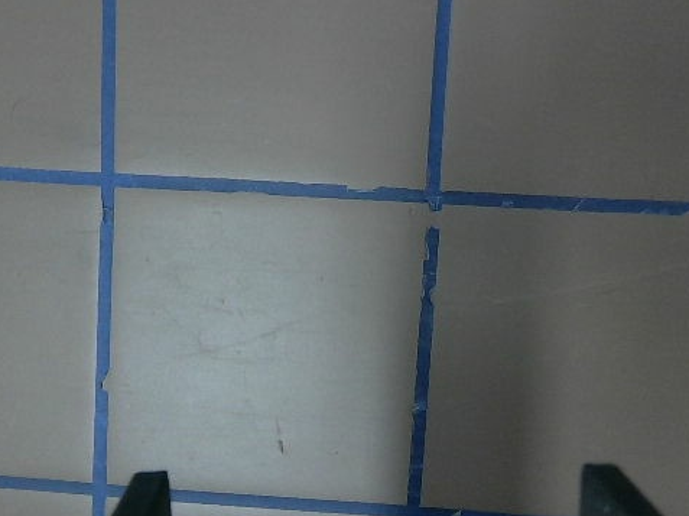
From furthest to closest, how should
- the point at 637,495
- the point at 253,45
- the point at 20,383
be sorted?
the point at 20,383, the point at 253,45, the point at 637,495

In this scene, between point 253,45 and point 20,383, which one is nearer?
point 253,45

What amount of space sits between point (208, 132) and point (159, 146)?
0.124 feet

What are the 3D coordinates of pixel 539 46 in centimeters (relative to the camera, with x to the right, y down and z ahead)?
(13.8, -14.9, 47.3)

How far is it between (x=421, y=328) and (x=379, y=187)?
109 millimetres

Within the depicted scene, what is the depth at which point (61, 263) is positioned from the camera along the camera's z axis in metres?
0.49

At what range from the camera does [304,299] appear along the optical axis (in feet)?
1.63

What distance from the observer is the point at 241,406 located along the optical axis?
50.6cm

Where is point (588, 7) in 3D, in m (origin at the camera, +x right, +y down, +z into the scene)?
(0.171, -0.176, 0.470)

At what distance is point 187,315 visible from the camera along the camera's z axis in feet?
1.64

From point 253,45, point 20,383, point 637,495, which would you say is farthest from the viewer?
point 20,383

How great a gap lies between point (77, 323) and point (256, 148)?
0.19m

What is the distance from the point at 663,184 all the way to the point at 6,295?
1.610 feet

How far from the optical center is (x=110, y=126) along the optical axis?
0.48 metres

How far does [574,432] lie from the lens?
0.51 meters

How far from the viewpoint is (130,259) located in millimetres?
494

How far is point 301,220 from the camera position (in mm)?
489

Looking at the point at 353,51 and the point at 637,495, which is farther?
the point at 353,51

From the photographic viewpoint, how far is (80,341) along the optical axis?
1.646ft

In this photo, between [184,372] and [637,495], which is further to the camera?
[184,372]

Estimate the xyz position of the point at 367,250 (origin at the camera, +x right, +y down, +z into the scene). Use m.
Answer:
(0.017, -0.005, 0.491)

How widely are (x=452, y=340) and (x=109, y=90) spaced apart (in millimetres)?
312

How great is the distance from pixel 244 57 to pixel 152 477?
1.267 feet
